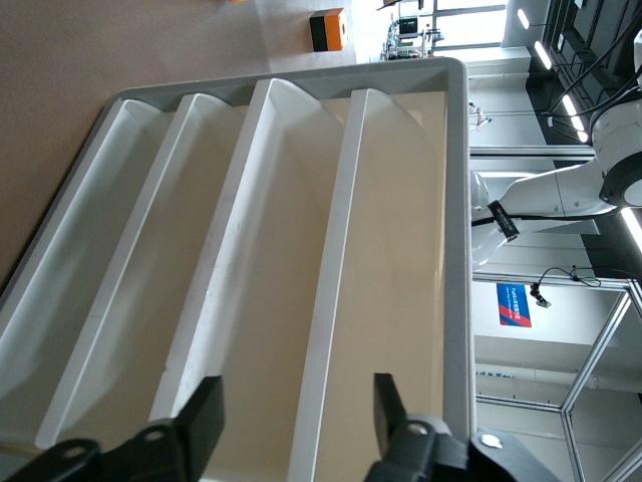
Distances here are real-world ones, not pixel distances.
The direct distance between the spot at pixel (179, 452) and the spot at pixel (15, 148) works out to 25.4 centimetres.
Measured from the camera, the spot at pixel (155, 317) sits behind the spot at pixel (179, 452) by 14.8 centimetres.
Between the spot at pixel (237, 373) and the spot at pixel (15, 148), the object deeper in the scene is the spot at pixel (15, 148).
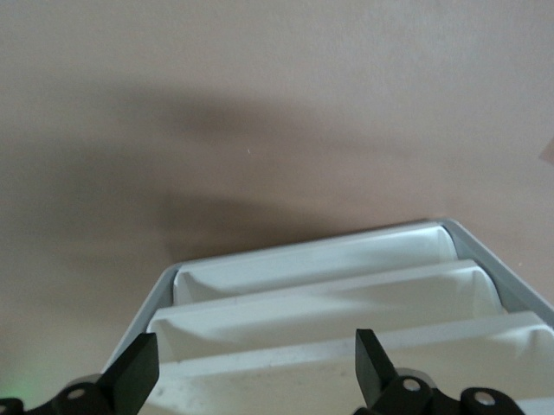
The direct distance between the spot at pixel (85, 375) and the spot at pixel (91, 70) works out to 36.5 centimetres.
Measured from the camera, the spot at pixel (85, 375) sits behind the spot at pixel (241, 219) by 9.5 centimetres.
Between the spot at pixel (91, 70) and the spot at pixel (77, 187), the object deeper in the scene is the spot at pixel (77, 187).
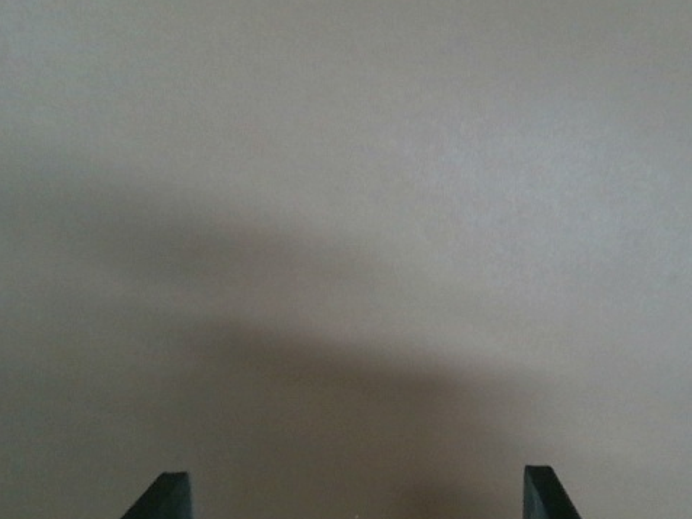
The direct distance between the spot at pixel (212, 61) and the spot at pixel (200, 464) works out to 23.4 centimetres.
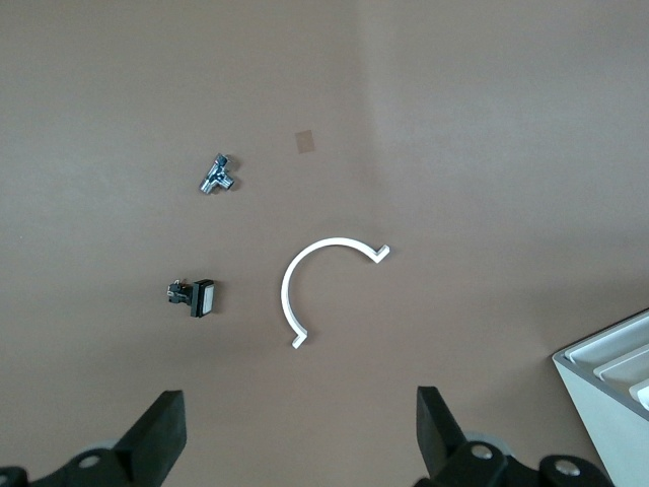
The direct distance between the spot at pixel (394, 131) and the spot at pixel (427, 168) works out to 7.0 centimetres.
